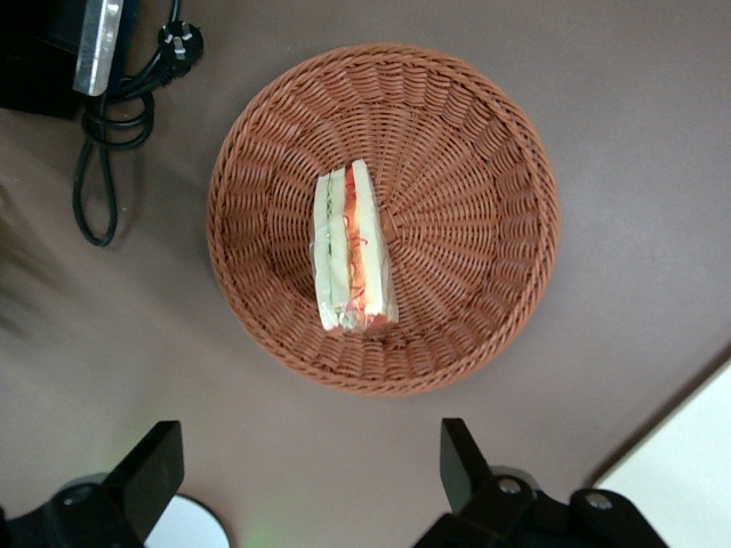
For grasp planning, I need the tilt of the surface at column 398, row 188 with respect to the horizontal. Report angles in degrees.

5°

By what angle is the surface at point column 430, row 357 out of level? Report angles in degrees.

61°

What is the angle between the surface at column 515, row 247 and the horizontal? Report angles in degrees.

61°

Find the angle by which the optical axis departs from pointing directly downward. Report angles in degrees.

14°

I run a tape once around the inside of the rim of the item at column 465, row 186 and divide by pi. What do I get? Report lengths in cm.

27cm

